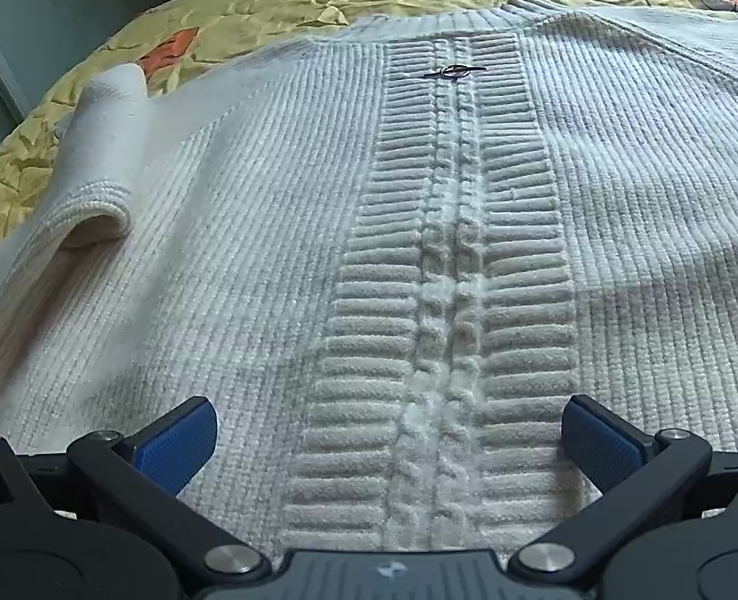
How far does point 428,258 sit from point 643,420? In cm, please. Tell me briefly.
~9.9 cm

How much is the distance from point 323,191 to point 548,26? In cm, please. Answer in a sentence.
My estimate is 20.7 cm.

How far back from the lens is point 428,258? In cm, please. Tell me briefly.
Roughly 20.2 cm.

